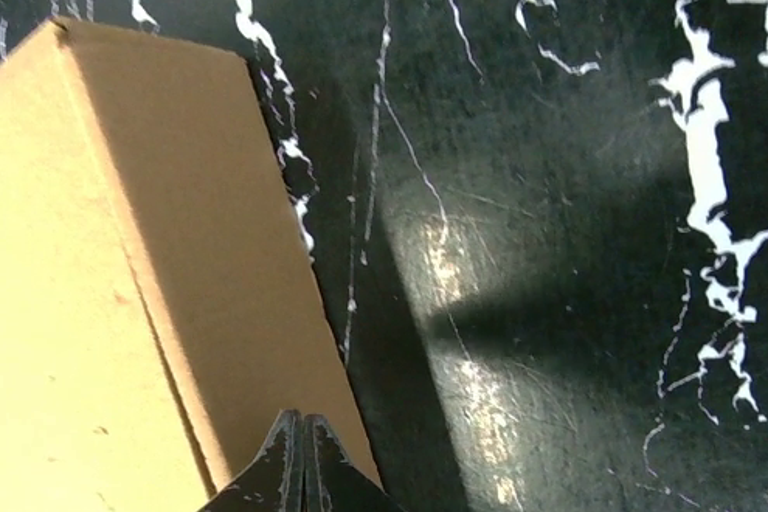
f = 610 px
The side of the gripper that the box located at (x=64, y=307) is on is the left.
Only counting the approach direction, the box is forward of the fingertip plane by 2.3 centimeters.
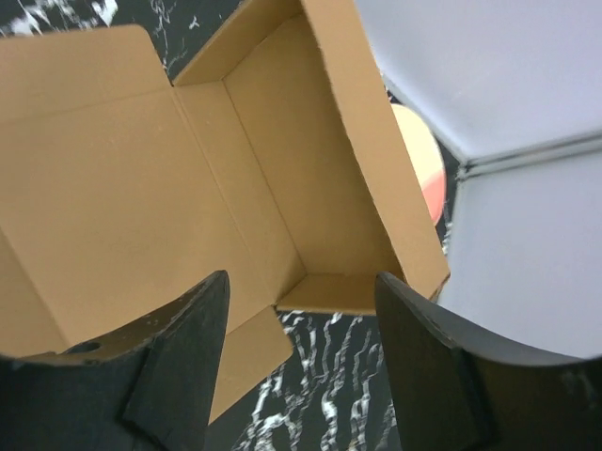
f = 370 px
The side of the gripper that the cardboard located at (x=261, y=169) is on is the left.
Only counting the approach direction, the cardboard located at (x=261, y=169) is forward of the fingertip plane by 24.2 centimeters.
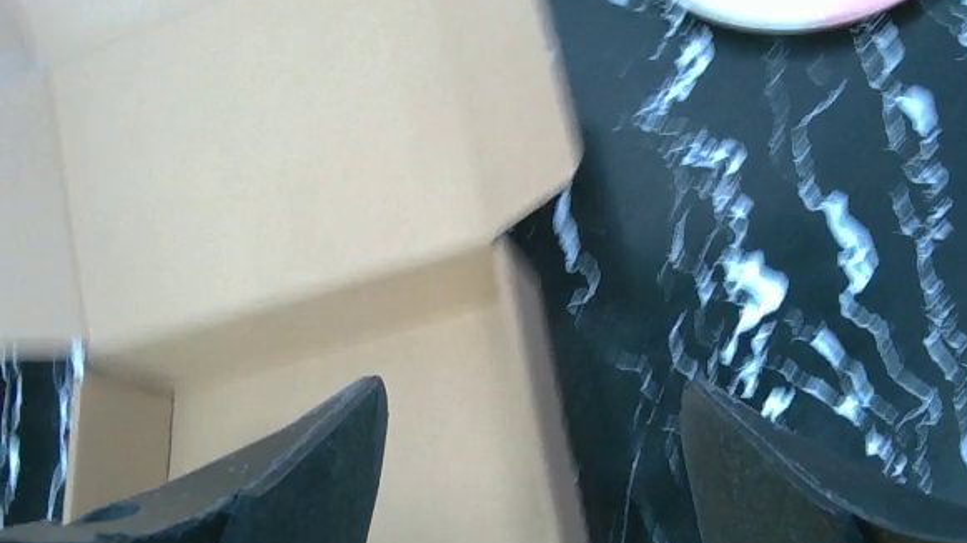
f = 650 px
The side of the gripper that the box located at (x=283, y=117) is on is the left.
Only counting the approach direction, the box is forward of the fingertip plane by 22.5 centimeters.
